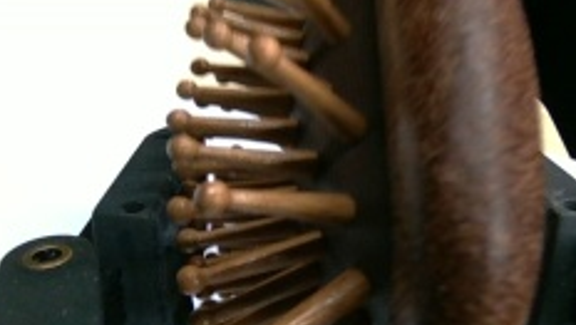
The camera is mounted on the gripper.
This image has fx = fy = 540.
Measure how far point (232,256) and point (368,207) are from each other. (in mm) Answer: Roughly 23 mm in a straight line.
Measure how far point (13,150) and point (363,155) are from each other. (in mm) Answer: Roughly 204 mm in a straight line.
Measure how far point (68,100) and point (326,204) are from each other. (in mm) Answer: Roughly 217 mm in a straight line.
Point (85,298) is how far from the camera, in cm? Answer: It's roughly 6.5 cm from the lens.
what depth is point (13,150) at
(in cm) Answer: Point (13,150) sits about 22.8 cm away.
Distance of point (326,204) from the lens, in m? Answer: The camera is 0.069 m from point (326,204).
